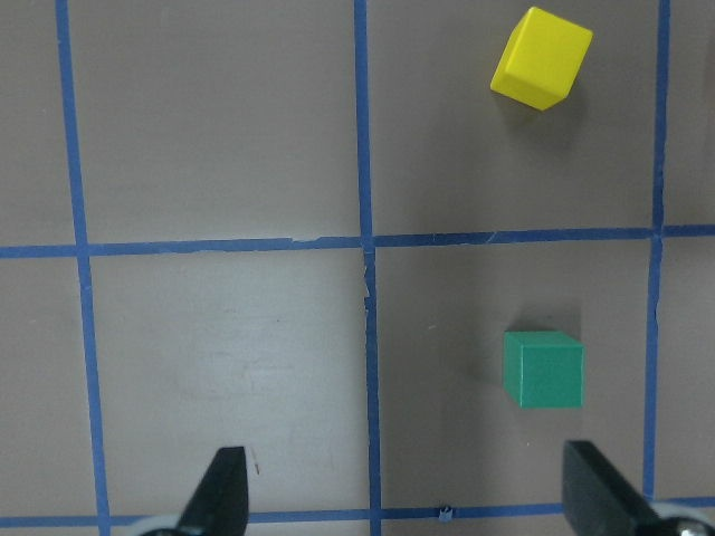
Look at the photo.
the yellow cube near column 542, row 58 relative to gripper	right by 11.7 centimeters; up by 18.5 centimeters; forward by 22.8 centimeters
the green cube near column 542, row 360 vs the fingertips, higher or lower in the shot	higher
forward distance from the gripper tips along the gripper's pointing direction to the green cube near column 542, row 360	23.0 centimeters
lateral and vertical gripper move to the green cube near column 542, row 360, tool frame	right by 12.6 centimeters; down by 3.6 centimeters
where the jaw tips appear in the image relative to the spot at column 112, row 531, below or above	above
